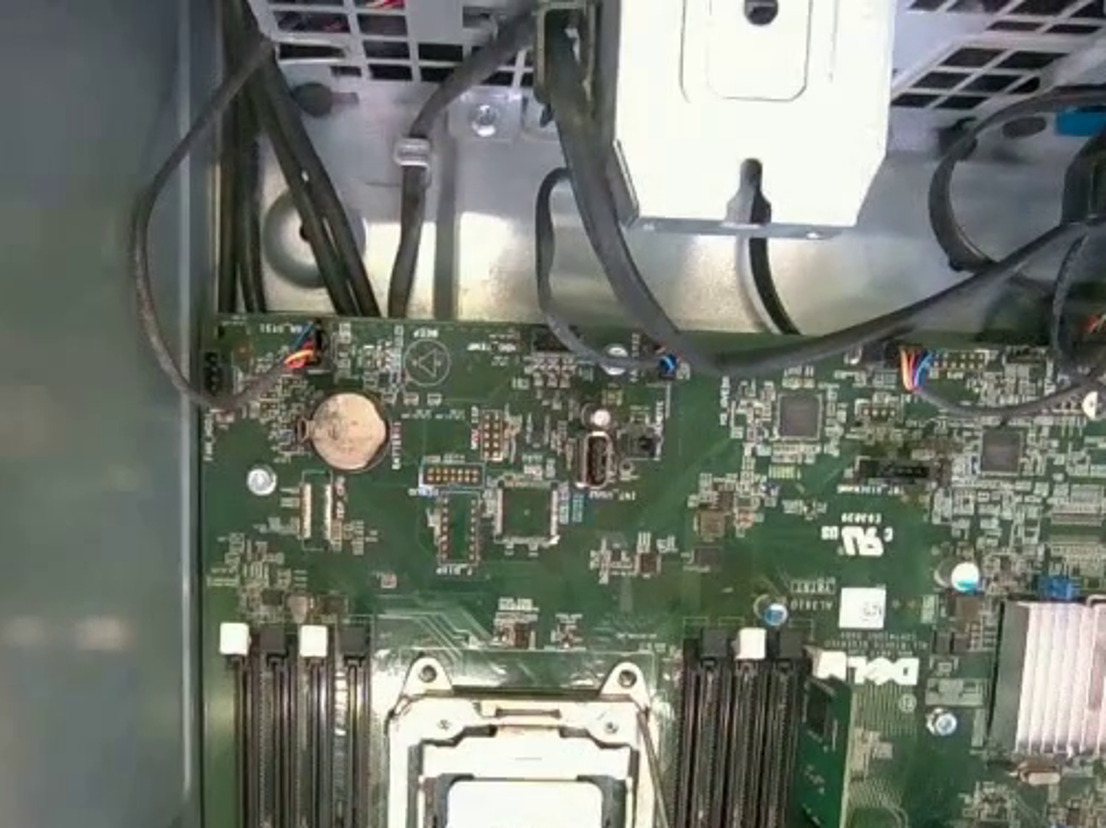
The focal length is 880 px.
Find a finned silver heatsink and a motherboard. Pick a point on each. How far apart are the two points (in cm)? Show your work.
Finned silver heatsink: at (1085, 690), depth ≈ 24.4 cm
Motherboard: at (825, 641), depth ≈ 25.1 cm
Offset in the image plane ≈ 7.3 cm
Depth offset = 25.1 − 24.4 = 0.7 cm
Total distance = √(offset in the image plane² + depth offset²) = √(7.3² + 0.7²) = 7.3 cm
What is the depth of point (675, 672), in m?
0.25
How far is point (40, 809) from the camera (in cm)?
15.6
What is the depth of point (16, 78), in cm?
13.5
